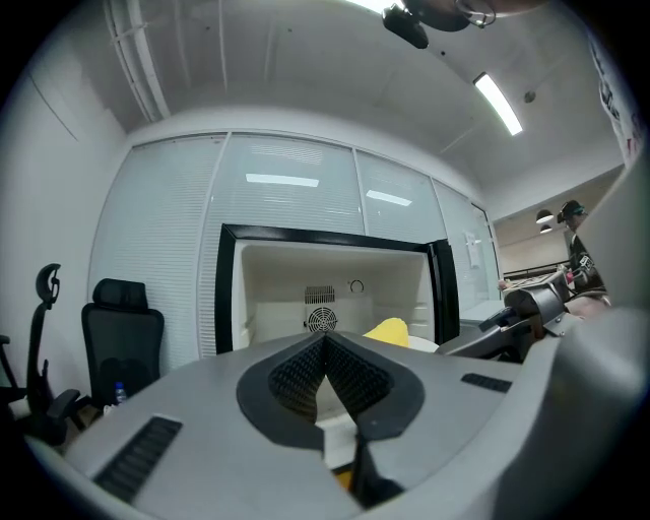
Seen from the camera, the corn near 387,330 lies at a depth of 17.1 cm.
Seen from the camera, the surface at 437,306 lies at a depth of 27.4 cm.
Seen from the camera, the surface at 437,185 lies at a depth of 158.8 cm.
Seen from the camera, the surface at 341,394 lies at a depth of 8.3 cm.
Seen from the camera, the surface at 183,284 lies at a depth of 65.9 cm.
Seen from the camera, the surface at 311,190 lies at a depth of 101.9 cm.
